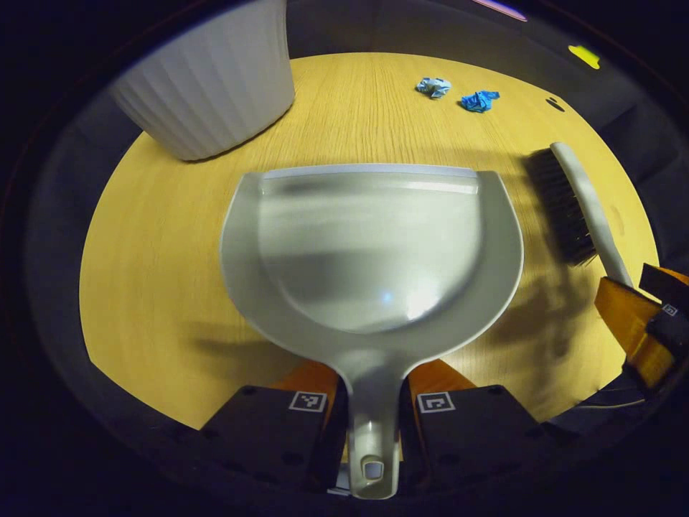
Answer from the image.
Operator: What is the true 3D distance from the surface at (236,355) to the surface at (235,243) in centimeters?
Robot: 9.6
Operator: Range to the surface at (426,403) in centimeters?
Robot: 6.4
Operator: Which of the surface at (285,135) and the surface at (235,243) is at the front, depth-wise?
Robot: surface at (235,243)
